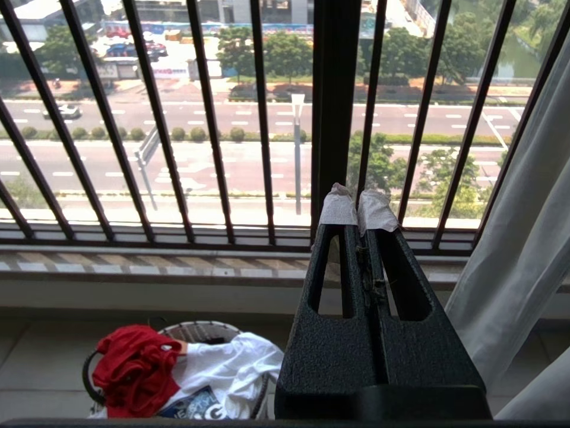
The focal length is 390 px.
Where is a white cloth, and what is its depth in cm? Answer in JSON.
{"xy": [219, 370], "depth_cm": 87.7}
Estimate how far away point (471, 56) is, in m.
0.842
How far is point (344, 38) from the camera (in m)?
0.821
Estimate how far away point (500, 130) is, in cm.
97.2
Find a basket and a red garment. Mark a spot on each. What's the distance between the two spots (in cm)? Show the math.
Basket: pixel (195, 331), depth ≈ 99.4 cm
Red garment: pixel (132, 378), depth ≈ 80.7 cm
Gap across the image ≈ 8.3 cm
Depth gap = 99.4 - 80.7 = 18.7 cm
Distance = √(gap across the image² + depth gap²) = √(8.3² + 18.7²) = 20.5 cm
